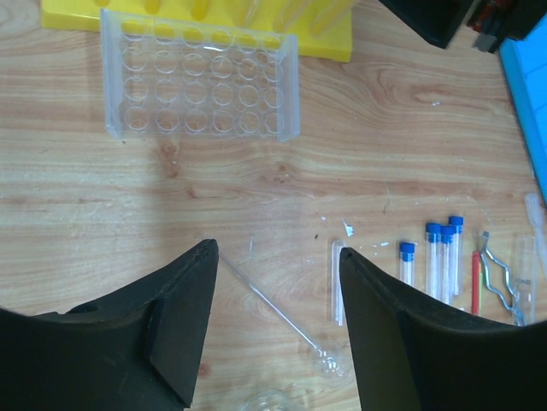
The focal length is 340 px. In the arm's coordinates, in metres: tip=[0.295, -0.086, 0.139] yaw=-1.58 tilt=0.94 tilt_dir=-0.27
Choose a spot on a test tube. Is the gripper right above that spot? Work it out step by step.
Test tube: pixel (432, 227)
Going straight down, the gripper lands at: (227, 233)
Offset right in the picture ≈ 0.202 m
Offset up in the picture ≈ 0.008 m
Picture right, in the arm's axes = (cos(yaw), sin(yaw)) = (cos(-1.58), sin(-1.58)) = (-0.009, -1.000)
Picture up, in the arm's axes = (-sin(yaw), cos(yaw)) = (1.000, -0.009)
Move = offset right · picture right + offset up · picture up = 0.202 · (-0.009, -1.000) + 0.008 · (1.000, -0.009) = (0.006, -0.202) m
New position = tip + move = (0.295, -0.086) + (0.006, -0.202) = (0.301, -0.288) m
Distance to move = √(0.006² + (-0.202)²) = 0.202 m
Lined up (within 0.02 m)? 0.202 ≥ 0.02, so no
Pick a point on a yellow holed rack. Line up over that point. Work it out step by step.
Yellow holed rack: pixel (61, 14)
Going straight down, the gripper lands at: (227, 233)
Offset right in the picture ≈ -0.117 m
Offset up in the picture ≈ 0.145 m
Picture right, in the arm's axes = (cos(yaw), sin(yaw)) = (cos(-1.58), sin(-1.58)) = (-0.009, -1.000)
Picture up, in the arm's axes = (-sin(yaw), cos(yaw)) = (1.000, -0.009)
Move = offset right · picture right + offset up · picture up = -0.117 · (-0.009, -1.000) + 0.145 · (1.000, -0.009) = (0.146, 0.116) m
New position = tip + move = (0.295, -0.086) + (0.146, 0.116) = (0.441, 0.030) m
Distance to move = √(0.146² + 0.116²) = 0.186 m
Lined up before the move (within 0.02 m)? 0.186 ≥ 0.02, so no
